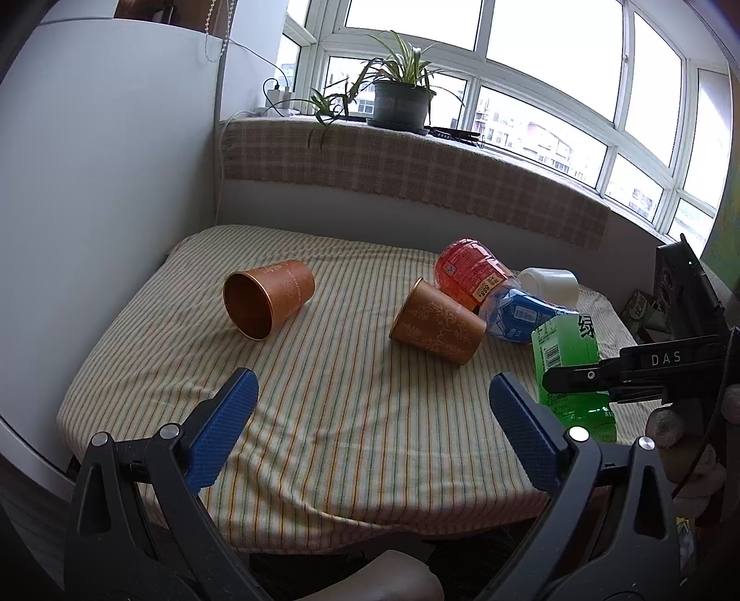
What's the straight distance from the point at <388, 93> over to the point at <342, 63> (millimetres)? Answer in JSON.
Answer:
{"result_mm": 740}
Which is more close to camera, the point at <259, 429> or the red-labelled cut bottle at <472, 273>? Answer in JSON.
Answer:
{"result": "point at <259, 429>"}
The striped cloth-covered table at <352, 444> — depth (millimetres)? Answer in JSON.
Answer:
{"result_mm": 198}
